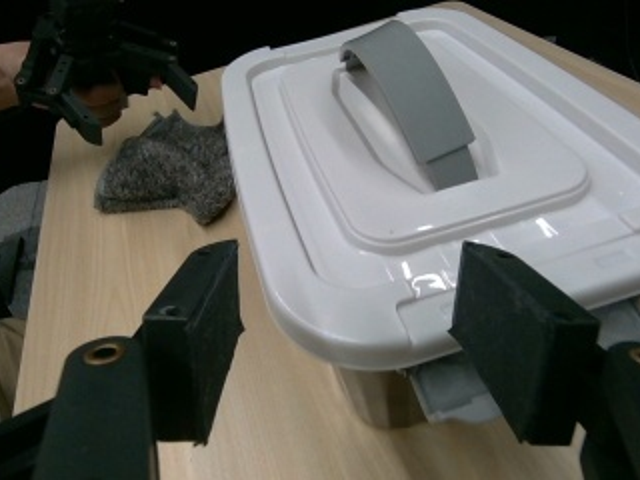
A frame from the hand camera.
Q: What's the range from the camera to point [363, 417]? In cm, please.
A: approximately 23.9 cm
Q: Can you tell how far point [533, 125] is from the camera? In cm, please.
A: approximately 19.4 cm
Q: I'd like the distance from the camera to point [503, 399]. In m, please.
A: approximately 0.082 m
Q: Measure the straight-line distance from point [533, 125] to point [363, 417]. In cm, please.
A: approximately 17.0 cm
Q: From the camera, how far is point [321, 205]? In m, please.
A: approximately 0.180 m
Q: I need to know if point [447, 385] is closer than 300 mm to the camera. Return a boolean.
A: true
